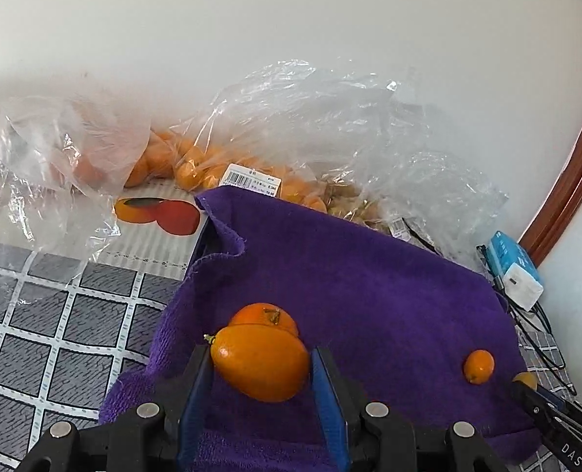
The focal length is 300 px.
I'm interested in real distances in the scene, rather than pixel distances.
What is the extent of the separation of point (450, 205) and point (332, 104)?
211 millimetres

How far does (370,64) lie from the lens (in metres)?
0.34

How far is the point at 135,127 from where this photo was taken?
25.9 cm

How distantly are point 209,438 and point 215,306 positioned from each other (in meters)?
0.10

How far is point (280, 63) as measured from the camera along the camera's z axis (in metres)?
0.28

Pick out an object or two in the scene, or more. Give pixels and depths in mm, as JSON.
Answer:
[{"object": "oval orange fruit", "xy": [261, 362], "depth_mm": 99}]

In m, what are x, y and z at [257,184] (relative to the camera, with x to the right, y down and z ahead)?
(-0.033, -0.052, 0.297)

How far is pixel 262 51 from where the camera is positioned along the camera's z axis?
315 millimetres

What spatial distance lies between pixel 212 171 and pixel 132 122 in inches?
3.98

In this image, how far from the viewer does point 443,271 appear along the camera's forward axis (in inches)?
12.04

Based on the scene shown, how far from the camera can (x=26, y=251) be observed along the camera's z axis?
150 millimetres

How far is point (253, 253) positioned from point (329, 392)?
16.8 cm

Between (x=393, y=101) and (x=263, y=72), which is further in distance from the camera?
(x=393, y=101)

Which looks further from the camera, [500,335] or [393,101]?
[393,101]

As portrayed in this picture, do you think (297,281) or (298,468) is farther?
(297,281)

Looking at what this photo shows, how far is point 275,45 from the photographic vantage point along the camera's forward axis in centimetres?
31.2

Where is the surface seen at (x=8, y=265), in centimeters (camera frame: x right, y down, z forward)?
(-19.3, 1.2, 13.7)

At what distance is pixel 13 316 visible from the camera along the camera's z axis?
0.399 feet
